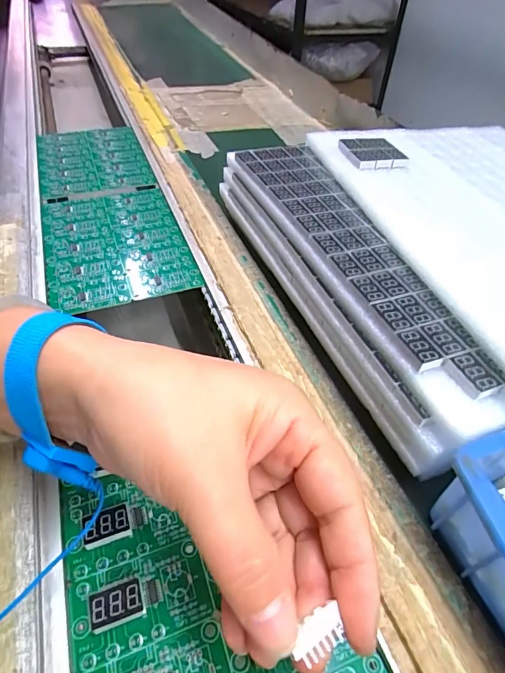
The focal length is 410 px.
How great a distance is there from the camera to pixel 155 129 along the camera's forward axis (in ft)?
1.860

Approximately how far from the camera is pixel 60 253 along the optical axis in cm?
38.3

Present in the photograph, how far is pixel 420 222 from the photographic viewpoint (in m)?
0.296

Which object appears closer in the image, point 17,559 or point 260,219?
point 17,559

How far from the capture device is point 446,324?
222mm

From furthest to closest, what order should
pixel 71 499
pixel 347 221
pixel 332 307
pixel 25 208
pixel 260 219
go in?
pixel 25 208 → pixel 260 219 → pixel 347 221 → pixel 332 307 → pixel 71 499

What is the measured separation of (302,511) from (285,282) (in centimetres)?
18.8

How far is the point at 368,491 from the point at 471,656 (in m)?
0.077

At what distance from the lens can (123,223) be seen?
420 millimetres

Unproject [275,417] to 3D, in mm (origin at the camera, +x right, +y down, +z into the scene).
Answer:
(8, 29, 144)

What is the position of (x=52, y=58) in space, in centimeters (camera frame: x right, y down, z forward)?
(-65.0, -90.1, 132.1)

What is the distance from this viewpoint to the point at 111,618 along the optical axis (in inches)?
7.08

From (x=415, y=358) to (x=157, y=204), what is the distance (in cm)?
34.2

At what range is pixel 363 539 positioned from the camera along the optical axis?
134 millimetres

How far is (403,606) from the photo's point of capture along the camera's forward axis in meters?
0.185

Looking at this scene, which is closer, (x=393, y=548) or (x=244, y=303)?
(x=393, y=548)

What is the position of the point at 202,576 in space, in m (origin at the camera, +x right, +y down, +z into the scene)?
(-0.024, 0.117, 0.198)

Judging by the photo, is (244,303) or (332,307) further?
(244,303)

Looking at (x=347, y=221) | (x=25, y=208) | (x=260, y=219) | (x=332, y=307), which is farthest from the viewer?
(x=25, y=208)

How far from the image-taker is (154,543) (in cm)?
20.8

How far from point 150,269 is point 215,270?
6.2 centimetres

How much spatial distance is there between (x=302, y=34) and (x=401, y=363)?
2.500 m

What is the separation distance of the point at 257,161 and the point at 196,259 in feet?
0.331
